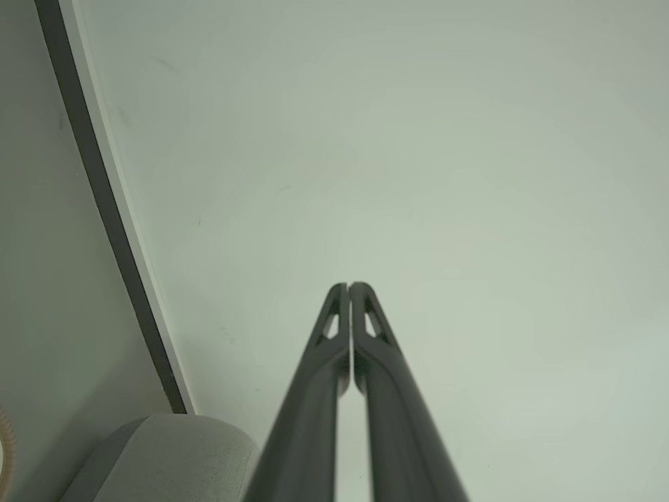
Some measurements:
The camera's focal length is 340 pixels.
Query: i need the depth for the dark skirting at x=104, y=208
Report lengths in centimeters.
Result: That's 67.6 cm.
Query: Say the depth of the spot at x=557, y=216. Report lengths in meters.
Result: That's 0.641 m.
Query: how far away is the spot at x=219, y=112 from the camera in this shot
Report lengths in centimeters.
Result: About 59.4 cm.
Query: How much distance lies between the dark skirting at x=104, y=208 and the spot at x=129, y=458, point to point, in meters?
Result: Roughly 0.472 m in a straight line.
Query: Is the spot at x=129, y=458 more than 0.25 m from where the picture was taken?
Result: yes
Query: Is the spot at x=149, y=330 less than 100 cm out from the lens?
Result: yes
